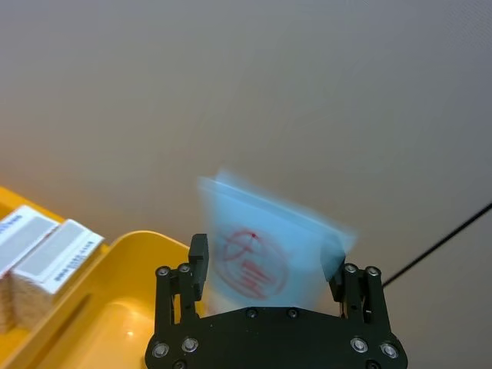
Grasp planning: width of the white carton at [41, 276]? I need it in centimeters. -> 3.7 cm
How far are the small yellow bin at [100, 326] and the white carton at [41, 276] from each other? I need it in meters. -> 0.116 m
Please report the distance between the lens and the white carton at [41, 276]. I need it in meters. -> 0.223 m
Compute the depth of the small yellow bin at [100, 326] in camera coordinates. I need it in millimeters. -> 309 mm
